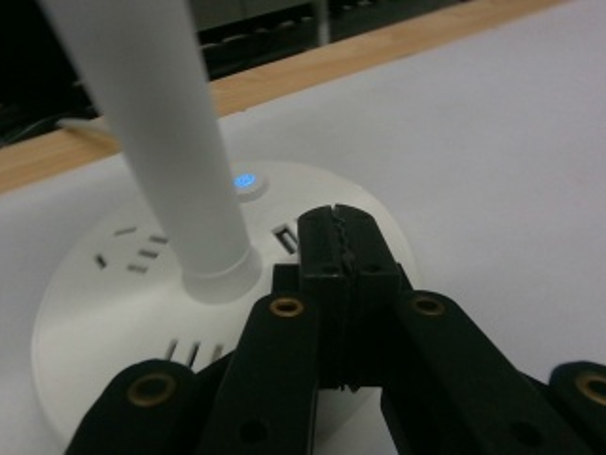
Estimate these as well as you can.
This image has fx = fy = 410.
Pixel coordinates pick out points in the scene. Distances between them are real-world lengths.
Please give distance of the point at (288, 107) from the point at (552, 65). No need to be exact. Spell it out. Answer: sixteen centimetres
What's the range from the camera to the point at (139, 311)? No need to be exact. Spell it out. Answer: twelve centimetres
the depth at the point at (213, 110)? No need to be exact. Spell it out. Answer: nine centimetres
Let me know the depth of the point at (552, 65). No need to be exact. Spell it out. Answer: twenty-five centimetres
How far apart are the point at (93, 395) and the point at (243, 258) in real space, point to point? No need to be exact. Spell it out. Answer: five centimetres
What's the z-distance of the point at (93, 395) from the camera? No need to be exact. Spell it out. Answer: ten centimetres
